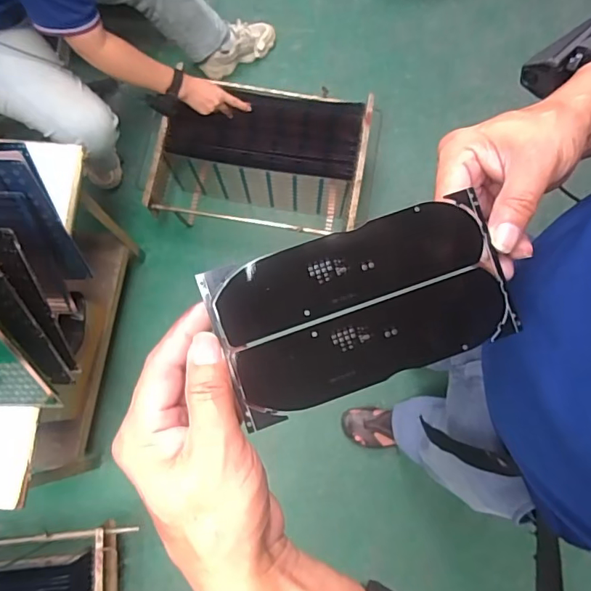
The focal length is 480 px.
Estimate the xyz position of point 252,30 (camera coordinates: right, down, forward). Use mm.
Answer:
(-136, -835, 1512)

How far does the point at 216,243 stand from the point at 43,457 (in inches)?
28.37

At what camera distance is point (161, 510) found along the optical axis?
0.214 m

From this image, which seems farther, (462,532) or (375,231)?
(462,532)

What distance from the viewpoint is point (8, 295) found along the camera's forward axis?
639 mm

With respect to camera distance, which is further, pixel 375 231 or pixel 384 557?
pixel 384 557

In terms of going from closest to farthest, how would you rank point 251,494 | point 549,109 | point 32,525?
point 251,494 < point 549,109 < point 32,525

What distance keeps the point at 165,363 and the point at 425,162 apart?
1.428 m

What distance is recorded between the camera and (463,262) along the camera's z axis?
0.895 feet

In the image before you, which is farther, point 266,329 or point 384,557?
point 384,557

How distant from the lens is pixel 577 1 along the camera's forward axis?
1744 millimetres

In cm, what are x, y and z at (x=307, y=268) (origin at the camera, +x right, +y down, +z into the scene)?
(0.7, -1.5, 26.2)

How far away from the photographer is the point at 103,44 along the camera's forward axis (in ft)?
3.149

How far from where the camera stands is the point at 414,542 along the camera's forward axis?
4.304 feet

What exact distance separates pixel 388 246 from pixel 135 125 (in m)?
1.437

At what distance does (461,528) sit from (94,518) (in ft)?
3.258

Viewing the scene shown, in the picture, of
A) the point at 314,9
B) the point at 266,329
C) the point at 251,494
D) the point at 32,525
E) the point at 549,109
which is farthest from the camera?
the point at 314,9

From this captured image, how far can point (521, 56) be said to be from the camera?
5.394ft

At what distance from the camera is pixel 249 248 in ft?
4.768

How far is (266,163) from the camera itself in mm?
1221

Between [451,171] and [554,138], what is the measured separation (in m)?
0.059

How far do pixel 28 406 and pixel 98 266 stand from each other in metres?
0.527

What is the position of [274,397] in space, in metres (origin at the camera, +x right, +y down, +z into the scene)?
(-0.011, 0.054, 0.253)
